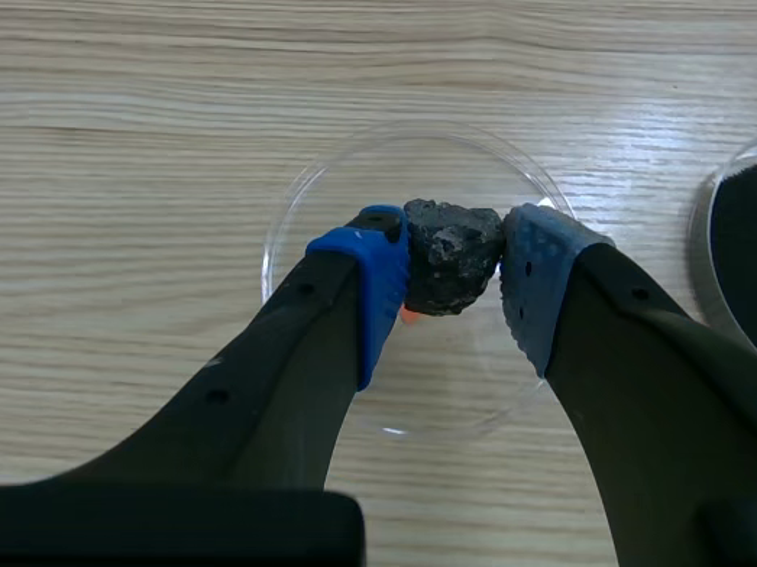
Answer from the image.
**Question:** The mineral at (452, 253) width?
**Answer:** 24 mm

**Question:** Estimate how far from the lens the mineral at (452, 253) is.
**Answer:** 145 mm

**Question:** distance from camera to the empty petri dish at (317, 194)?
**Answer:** 182 mm

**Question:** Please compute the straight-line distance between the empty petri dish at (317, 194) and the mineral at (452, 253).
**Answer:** 58 mm

